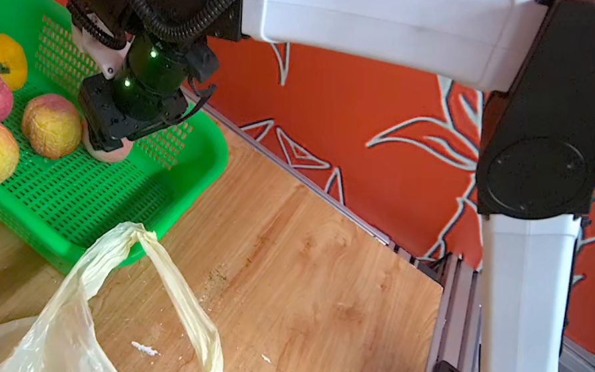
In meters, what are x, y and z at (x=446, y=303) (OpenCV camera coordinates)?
(0.207, 0.165, 0.707)

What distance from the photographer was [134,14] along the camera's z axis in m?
0.35

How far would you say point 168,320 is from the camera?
458 millimetres

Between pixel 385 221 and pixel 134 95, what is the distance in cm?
52.0

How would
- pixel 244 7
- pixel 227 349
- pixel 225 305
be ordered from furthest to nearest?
1. pixel 225 305
2. pixel 227 349
3. pixel 244 7

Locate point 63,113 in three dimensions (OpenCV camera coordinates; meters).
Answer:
(-0.278, -0.082, 0.499)

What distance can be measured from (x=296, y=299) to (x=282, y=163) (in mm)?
298

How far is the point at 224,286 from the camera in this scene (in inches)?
20.70

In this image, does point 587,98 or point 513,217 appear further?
point 513,217

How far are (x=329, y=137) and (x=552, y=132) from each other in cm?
46.8

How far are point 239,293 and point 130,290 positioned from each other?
0.440ft

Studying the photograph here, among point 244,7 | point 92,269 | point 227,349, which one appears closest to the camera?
point 92,269

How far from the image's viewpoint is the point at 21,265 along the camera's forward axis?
1.344 feet

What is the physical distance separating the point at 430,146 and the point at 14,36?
60.0 cm

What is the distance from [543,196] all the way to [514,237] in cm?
3.4

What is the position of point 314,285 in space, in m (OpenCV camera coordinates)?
(0.018, 0.124, 0.598)

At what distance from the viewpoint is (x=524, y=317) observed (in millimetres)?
390

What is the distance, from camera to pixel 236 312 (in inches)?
20.06

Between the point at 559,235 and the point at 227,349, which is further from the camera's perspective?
the point at 227,349

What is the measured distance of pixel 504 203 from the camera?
1.143ft

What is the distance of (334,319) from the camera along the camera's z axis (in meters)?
0.58

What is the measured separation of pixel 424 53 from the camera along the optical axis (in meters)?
0.33

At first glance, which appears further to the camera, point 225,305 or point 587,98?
point 225,305
